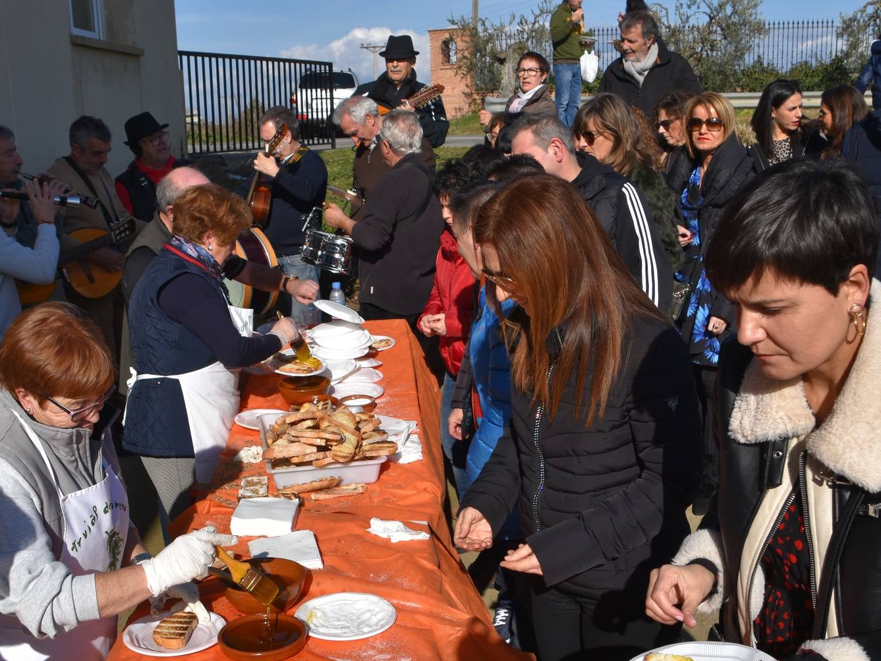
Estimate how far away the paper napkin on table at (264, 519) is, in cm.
295.7
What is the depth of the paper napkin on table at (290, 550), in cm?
280.1
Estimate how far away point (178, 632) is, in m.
2.275
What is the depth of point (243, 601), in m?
2.535
